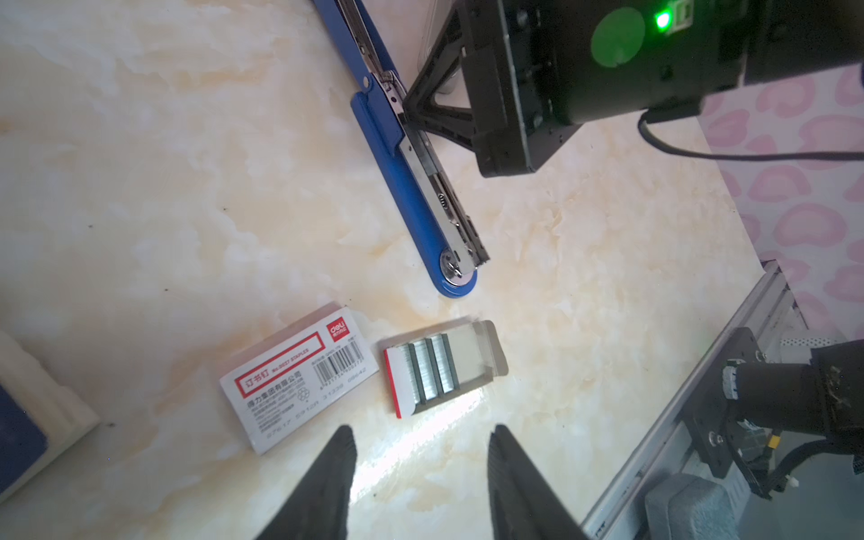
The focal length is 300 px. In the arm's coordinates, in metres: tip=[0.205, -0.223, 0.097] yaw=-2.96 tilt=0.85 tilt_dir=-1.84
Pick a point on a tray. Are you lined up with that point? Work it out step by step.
Tray: at (488, 356)
Where the gripper would land if lowered vertically: (347, 407)
Offset right in the picture: about 0.097 m
Offset up in the picture: about 0.026 m
Picture right, in the arm's axes = (cos(yaw), sin(yaw)) = (cos(-2.96), sin(-2.96)) = (-0.984, -0.181)
Picture up, in the arm's axes = (-sin(yaw), cos(yaw)) = (0.181, -0.984)
Move = offset right * picture right + offset up * picture up = 0.097 * (-0.984, -0.181) + 0.026 * (0.181, -0.984) = (-0.091, -0.043) m
Target = tip + move = (0.205, -0.223) + (-0.091, -0.043) = (0.114, -0.266) m
Distance to move = sqrt((-0.091)^2 + (-0.043)^2) = 0.101 m
Lined up (within 0.02 m)? 0.101 >= 0.02, so no
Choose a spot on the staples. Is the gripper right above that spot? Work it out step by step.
Staples: at (428, 371)
Where the gripper would land if lowered vertically: (347, 407)
Offset right in the picture: about 0.051 m
Offset up in the picture: about 0.017 m
Picture right, in the arm's axes = (cos(yaw), sin(yaw)) = (cos(-2.96), sin(-2.96)) = (-0.984, -0.181)
Picture up, in the arm's axes = (-sin(yaw), cos(yaw)) = (0.181, -0.984)
Move = offset right * picture right + offset up * picture up = 0.051 * (-0.984, -0.181) + 0.017 * (0.181, -0.984) = (-0.047, -0.026) m
Target = tip + move = (0.205, -0.223) + (-0.047, -0.026) = (0.158, -0.249) m
Distance to move = sqrt((-0.047)^2 + (-0.026)^2) = 0.054 m
Lined up (within 0.02 m)? 0.054 >= 0.02, so no
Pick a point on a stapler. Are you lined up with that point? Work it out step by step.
Stapler: at (416, 196)
Where the gripper would land if lowered vertically: (347, 407)
Offset right in the picture: about 0.037 m
Offset up in the picture: about 0.126 m
Picture right, in the arm's axes = (cos(yaw), sin(yaw)) = (cos(-2.96), sin(-2.96)) = (-0.984, -0.181)
Picture up, in the arm's axes = (-sin(yaw), cos(yaw)) = (0.181, -0.984)
Move = offset right * picture right + offset up * picture up = 0.037 * (-0.984, -0.181) + 0.126 * (0.181, -0.984) = (-0.014, -0.131) m
Target = tip + move = (0.205, -0.223) + (-0.014, -0.131) = (0.191, -0.354) m
Distance to move = sqrt((-0.014)^2 + (-0.131)^2) = 0.132 m
Lined up (within 0.02 m)? 0.132 >= 0.02, so no
